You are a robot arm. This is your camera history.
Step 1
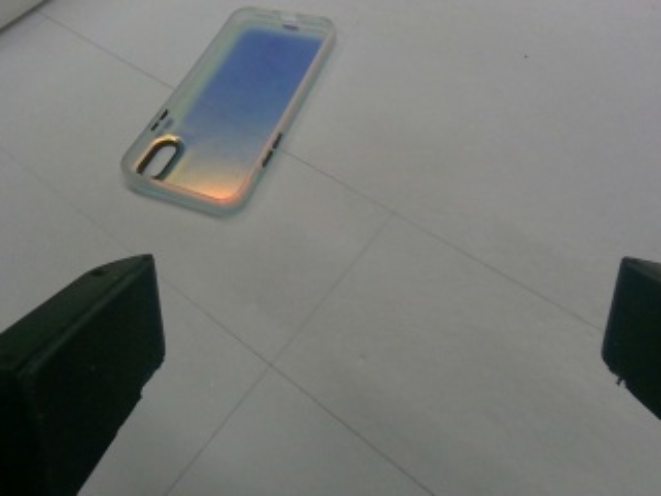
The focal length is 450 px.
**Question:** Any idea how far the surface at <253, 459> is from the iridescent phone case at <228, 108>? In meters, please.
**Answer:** 0.191

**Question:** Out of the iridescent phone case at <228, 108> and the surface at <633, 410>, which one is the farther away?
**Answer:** iridescent phone case at <228, 108>

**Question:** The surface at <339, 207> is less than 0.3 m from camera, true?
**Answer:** Yes

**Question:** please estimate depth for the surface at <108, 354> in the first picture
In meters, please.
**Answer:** 0.073

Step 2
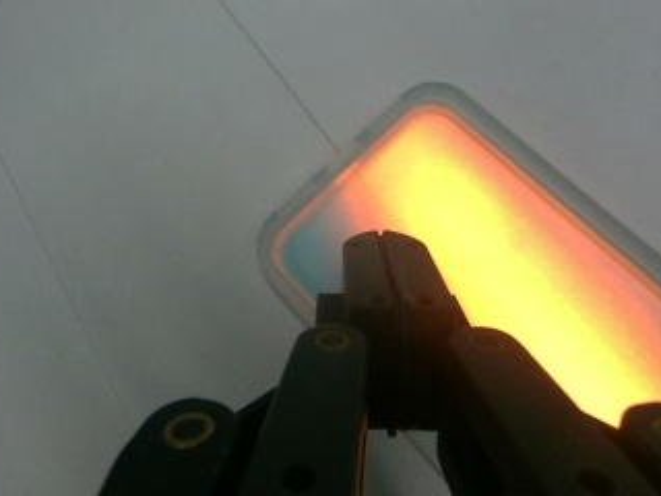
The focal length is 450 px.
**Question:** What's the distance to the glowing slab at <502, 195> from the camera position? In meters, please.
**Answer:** 0.123

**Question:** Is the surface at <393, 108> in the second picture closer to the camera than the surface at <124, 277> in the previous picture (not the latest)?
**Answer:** No

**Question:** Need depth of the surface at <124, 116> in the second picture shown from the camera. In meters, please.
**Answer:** 0.148

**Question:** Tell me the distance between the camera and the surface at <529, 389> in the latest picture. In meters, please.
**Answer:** 0.060

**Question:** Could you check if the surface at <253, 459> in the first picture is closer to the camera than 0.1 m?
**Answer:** No

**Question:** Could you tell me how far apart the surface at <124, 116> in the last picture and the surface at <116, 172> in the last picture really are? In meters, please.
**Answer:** 0.020

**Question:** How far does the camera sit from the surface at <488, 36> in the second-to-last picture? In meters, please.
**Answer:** 0.273

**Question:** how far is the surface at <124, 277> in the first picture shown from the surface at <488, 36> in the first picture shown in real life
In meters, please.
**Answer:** 0.271

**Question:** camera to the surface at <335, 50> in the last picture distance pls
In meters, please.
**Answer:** 0.142

